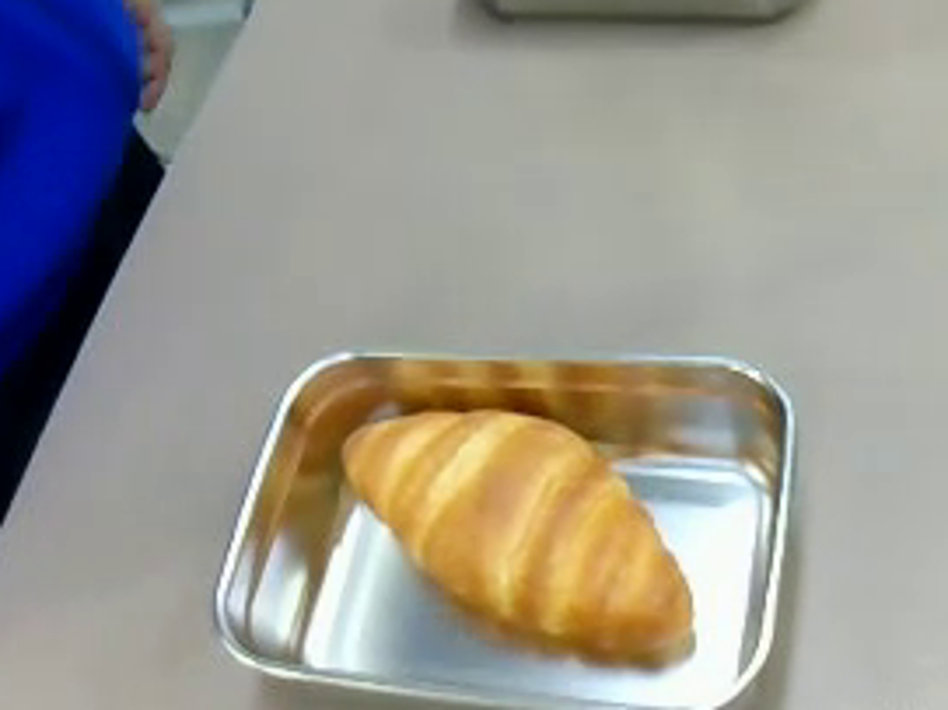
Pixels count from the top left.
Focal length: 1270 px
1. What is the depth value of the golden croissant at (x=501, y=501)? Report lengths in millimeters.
422
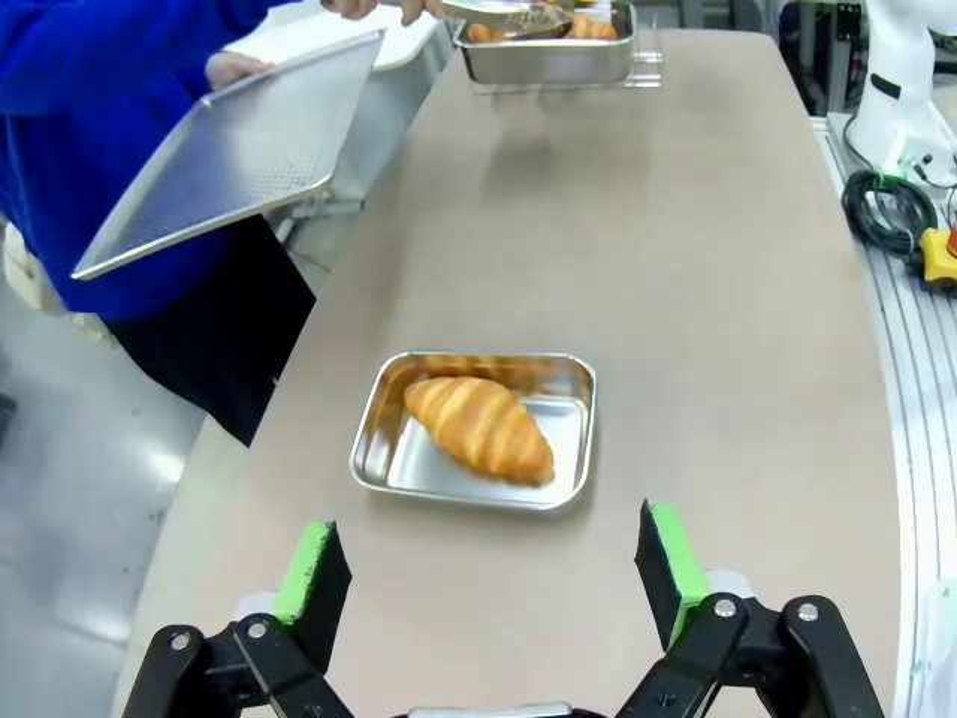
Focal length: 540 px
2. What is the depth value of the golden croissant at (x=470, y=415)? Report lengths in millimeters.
424
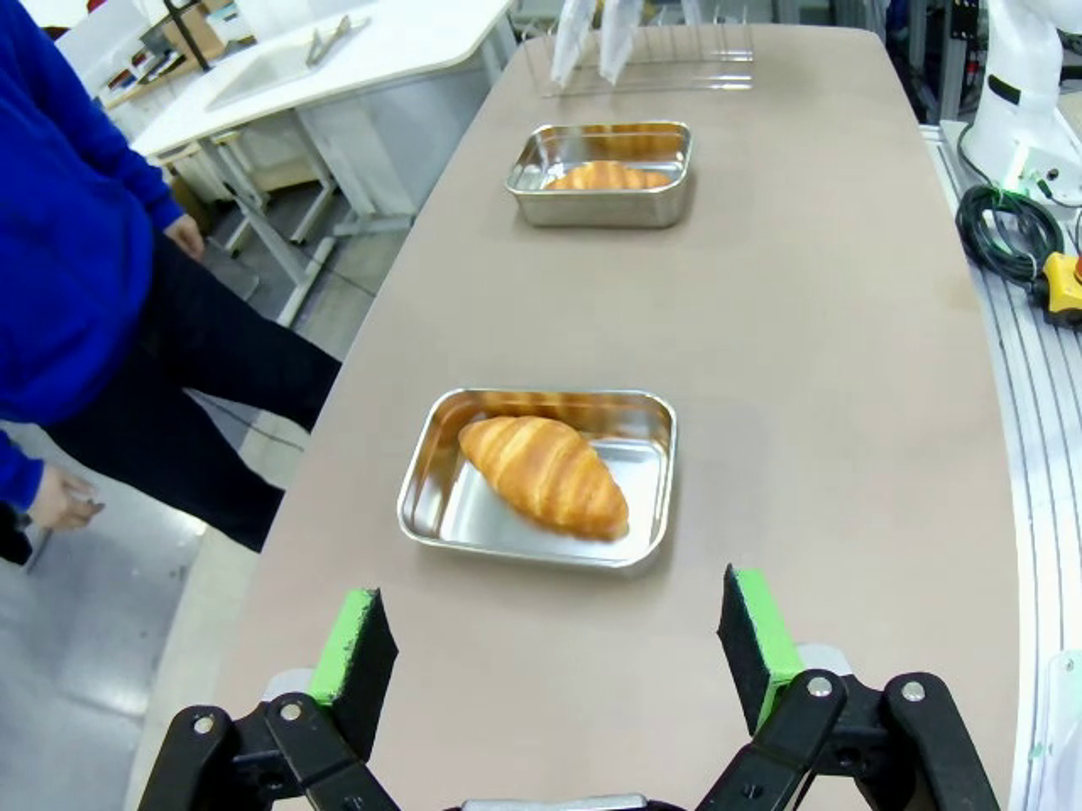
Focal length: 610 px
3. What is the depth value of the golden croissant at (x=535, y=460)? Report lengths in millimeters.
422
